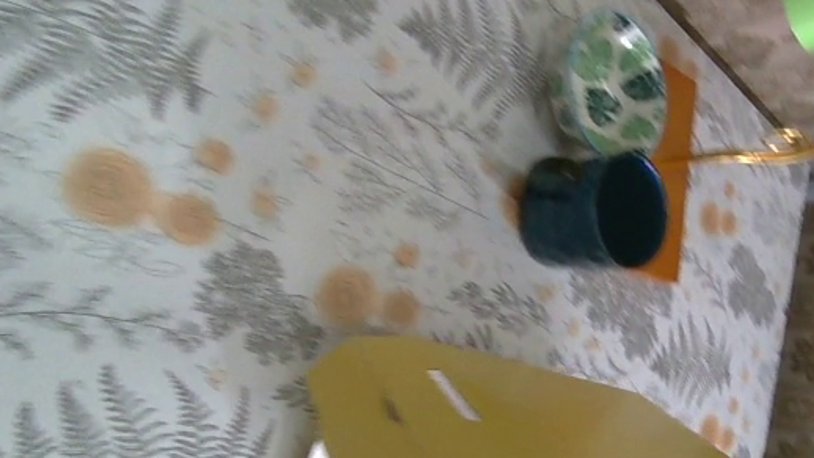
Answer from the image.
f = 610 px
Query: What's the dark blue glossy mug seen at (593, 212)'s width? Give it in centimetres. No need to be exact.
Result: 8 cm
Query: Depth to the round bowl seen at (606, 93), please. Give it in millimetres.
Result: 543 mm
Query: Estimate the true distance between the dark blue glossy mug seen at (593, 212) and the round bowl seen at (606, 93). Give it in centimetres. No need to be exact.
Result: 17 cm
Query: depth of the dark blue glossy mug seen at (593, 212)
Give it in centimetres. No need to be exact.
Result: 43 cm
